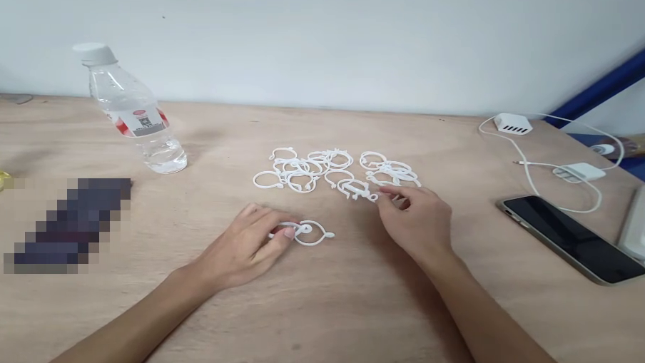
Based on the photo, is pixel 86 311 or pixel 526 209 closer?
pixel 86 311

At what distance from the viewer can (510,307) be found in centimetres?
29.5

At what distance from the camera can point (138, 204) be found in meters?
0.279

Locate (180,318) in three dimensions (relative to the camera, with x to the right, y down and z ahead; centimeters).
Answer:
(-13.2, 16.8, 18.7)

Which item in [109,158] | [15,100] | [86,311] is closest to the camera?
[86,311]

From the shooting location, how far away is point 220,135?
415 millimetres

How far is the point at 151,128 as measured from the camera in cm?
24.5

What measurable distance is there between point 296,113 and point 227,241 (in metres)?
0.420

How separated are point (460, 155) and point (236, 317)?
0.525 metres

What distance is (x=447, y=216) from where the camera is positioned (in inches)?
11.01

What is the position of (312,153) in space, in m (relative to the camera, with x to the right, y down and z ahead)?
(-0.022, -0.072, 0.420)

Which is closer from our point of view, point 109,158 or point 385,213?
point 385,213

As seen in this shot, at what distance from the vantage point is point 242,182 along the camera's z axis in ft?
1.126

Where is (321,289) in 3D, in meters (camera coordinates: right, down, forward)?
(-0.003, 0.159, 0.257)

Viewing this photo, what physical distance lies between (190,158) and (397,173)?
0.370m

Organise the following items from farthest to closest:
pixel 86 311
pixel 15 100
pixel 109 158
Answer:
pixel 15 100 > pixel 109 158 > pixel 86 311

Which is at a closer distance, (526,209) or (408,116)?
(408,116)

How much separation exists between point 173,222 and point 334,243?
0.732 ft

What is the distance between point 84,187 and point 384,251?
16.92 inches

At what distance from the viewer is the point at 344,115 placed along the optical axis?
1.768ft

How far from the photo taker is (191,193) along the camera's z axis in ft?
1.013

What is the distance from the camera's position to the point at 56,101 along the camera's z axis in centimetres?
41.9

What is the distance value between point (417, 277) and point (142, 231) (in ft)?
1.166
